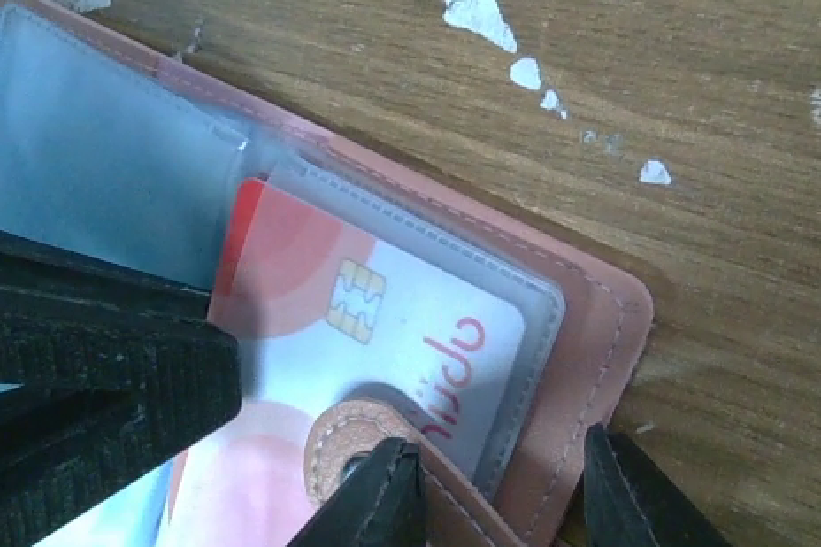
The fingertips will meet the salmon-pink leather-like card holder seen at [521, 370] after a gripper-frame move of 0.002 metres right, 0.015 metres up and 0.004 metres forward.
The distance from the fingertips to the pale pinkish-white VIP card is 0.035 metres.
